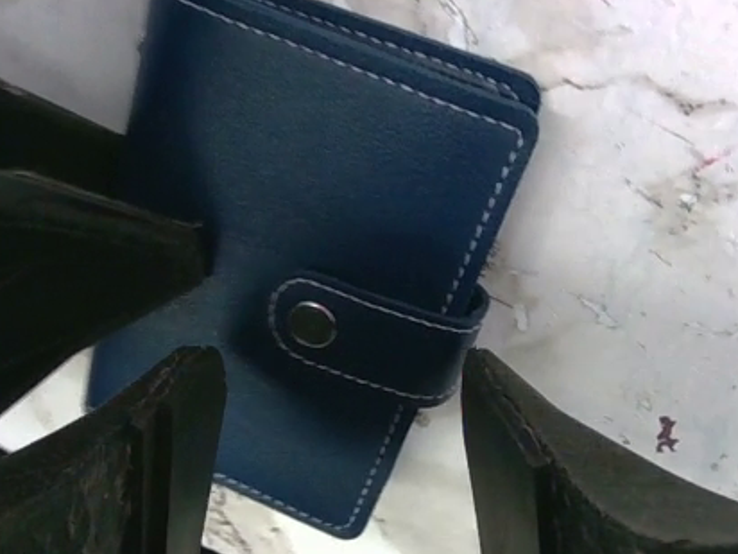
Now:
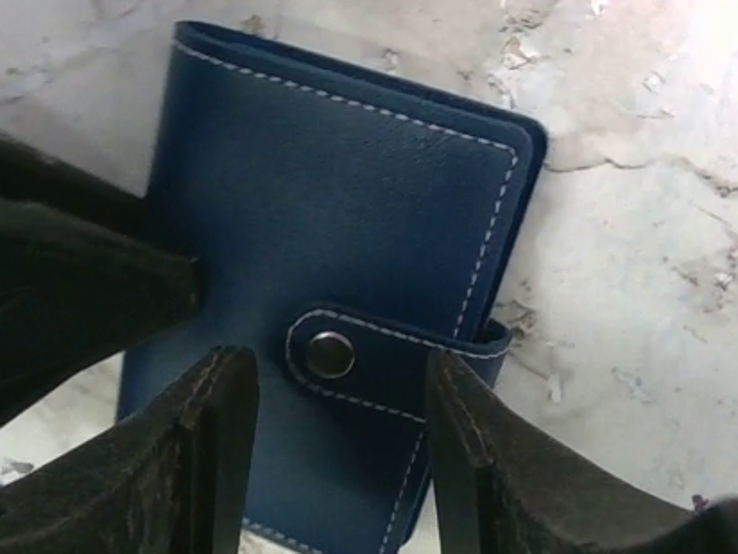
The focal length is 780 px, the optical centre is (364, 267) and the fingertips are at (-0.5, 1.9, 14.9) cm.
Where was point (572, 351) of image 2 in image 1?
[536, 279]
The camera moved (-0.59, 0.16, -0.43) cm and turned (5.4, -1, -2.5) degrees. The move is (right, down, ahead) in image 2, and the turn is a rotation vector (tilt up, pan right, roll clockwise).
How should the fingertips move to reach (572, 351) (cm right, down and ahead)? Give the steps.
Match in image 1: (536, 279)
Lens distortion: small
Corrected for the turn = (536, 279) rotated by (-5.4, 1, 2.5) degrees = (549, 361)
Shift in x = 549 - 572 = -23 px
Pixels from centre = 549 - 364 = 185 px
Depth = (focal length * move right - pixels from centre * move ahead) / shift = (780 * (-0.59) - 185 * (-0.43)) / (-23) = (-460.2 - (-79.55)) / (-23) = -380.65 / (-23) = 16.6 cm
Right of the camera = (x - centre x) * depth / focal length = (572 - 364) * 16.6 / 780 = 4.4 cm
Down from the camera = (y - centre y) * depth / focal length = (351 - 267) * 16.6 / 780 = 1.8 cm
Offset = (right, down, depth) - fingertips = (4.4, 1.8, 16.6) - (-0.5, 1.9, 14.9) = (4.9, -0.1, 1.7) cm
Is that point where the fingertips would close? maybe
